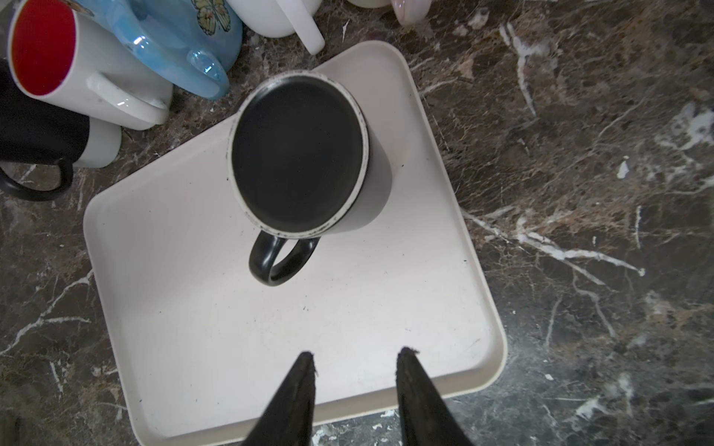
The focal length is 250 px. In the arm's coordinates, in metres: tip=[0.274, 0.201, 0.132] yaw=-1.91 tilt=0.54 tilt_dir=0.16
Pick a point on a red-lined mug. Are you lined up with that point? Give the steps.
Red-lined mug: at (73, 67)
Where the gripper would land: (394, 285)
Error right in the picture ≈ -0.231 m
Error up in the picture ≈ 0.162 m
Picture right, in the arm's axes = (cos(yaw), sin(yaw)) = (cos(-1.91), sin(-1.91)) = (-0.333, -0.943)
Picture up, in the arm's axes = (-sin(yaw), cos(yaw)) = (0.943, -0.333)
Move = error right × picture right + error up × picture up = -0.231 × (-0.333, -0.943) + 0.162 × (0.943, -0.333) = (0.230, 0.164) m
Target = tip + move = (0.274, 0.201) + (0.230, 0.164) = (0.504, 0.365) m
Length of the move = √(0.230² + 0.164²) = 0.282 m
Lined up (within 0.02 m)? 0.282 ≥ 0.02, so no
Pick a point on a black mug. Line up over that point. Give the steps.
Black mug: at (308, 163)
Where the gripper would land: (394, 285)
Error right in the picture ≈ -0.030 m
Error up in the picture ≈ 0.078 m
Picture right, in the arm's axes = (cos(yaw), sin(yaw)) = (cos(-1.91), sin(-1.91)) = (-0.333, -0.943)
Picture up, in the arm's axes = (-sin(yaw), cos(yaw)) = (0.943, -0.333)
Move = error right × picture right + error up × picture up = -0.030 × (-0.333, -0.943) + 0.078 × (0.943, -0.333) = (0.084, 0.002) m
Target = tip + move = (0.274, 0.201) + (0.084, 0.002) = (0.358, 0.203) m
Length of the move = √(0.084² + 0.002²) = 0.084 m
Lined up before moving (within 0.02 m)? 0.084 ≥ 0.02, so no
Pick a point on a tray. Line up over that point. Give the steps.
Tray: at (209, 335)
Where the gripper would land: (394, 285)
Error right in the picture ≈ -0.187 m
Error up in the picture ≈ -0.058 m
Picture right, in the arm's axes = (cos(yaw), sin(yaw)) = (cos(-1.91), sin(-1.91)) = (-0.333, -0.943)
Picture up, in the arm's axes = (-sin(yaw), cos(yaw)) = (0.943, -0.333)
Move = error right × picture right + error up × picture up = -0.187 × (-0.333, -0.943) + (-0.058) × (0.943, -0.333) = (0.008, 0.196) m
Target = tip + move = (0.274, 0.201) + (0.008, 0.196) = (0.282, 0.397) m
Length of the move = √(0.008² + 0.196²) = 0.196 m
Lined up before moving (within 0.02 m)? 0.196 ≥ 0.02, so no
